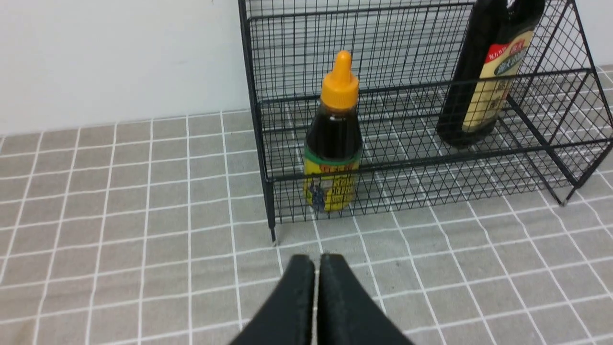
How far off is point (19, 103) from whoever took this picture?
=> 54.5 centimeters
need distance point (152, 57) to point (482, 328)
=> 48.4 centimeters
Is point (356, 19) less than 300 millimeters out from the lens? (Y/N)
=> N
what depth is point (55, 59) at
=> 51.0 centimeters
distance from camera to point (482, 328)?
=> 42.7 centimeters
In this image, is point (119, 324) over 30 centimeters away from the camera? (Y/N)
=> Y
